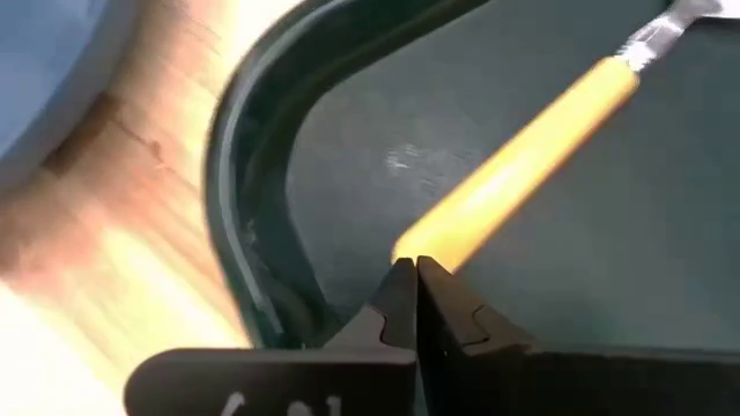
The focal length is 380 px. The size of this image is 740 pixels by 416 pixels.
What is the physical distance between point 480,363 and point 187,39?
0.162 m

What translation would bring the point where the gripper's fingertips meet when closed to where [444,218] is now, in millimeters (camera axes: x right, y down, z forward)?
(12, -16, 11)

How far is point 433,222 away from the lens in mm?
121

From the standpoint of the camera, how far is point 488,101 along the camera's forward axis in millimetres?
134

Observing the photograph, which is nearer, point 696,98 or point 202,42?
point 696,98

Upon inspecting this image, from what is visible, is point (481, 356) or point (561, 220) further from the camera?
point (561, 220)

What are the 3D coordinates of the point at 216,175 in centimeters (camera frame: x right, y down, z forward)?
(-5.1, -1.1, 12.0)

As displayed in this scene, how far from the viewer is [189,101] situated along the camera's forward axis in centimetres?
14.8

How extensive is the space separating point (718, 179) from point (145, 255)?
0.659 ft

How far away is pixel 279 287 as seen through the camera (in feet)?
0.398

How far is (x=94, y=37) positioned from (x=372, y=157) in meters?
0.098

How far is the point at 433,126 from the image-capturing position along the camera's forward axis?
13.5 centimetres

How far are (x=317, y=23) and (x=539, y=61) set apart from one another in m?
0.079

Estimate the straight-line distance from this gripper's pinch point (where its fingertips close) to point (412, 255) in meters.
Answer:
0.011

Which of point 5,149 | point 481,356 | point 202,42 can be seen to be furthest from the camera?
point 202,42

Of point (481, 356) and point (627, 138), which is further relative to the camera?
point (627, 138)

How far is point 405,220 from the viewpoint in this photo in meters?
0.130

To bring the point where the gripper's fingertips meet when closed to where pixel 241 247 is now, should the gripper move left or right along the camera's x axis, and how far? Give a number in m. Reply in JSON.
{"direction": "left", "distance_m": 0.052}

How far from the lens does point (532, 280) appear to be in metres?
0.123

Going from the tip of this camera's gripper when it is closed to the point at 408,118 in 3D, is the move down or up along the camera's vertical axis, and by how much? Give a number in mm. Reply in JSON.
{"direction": "up", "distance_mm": 52}

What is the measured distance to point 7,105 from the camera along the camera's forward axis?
125 mm

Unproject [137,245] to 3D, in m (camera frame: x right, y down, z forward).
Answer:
(-0.090, 0.013, 0.141)

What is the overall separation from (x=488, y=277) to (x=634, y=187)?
56mm

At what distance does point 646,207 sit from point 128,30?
0.189m

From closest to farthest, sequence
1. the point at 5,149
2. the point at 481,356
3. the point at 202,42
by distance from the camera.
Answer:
1. the point at 481,356
2. the point at 5,149
3. the point at 202,42

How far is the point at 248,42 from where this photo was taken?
148 millimetres

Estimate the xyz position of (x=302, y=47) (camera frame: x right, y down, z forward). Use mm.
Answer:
(-25, -56, 129)
